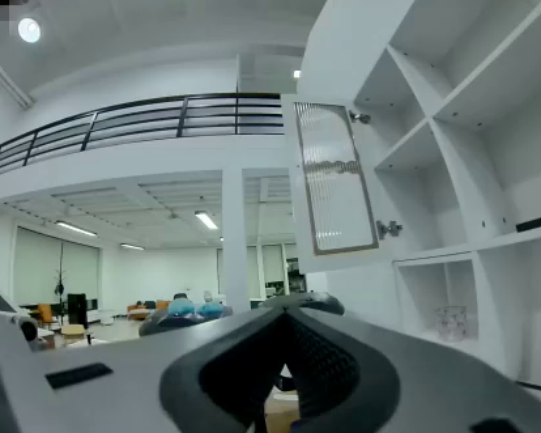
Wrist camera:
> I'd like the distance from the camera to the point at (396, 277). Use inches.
20.6 inches.
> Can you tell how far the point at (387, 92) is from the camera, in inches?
24.5 inches.
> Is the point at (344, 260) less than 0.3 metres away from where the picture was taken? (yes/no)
No.
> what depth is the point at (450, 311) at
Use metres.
0.399 metres.
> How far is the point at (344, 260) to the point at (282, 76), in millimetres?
3898 millimetres.
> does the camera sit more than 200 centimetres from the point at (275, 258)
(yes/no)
Yes.
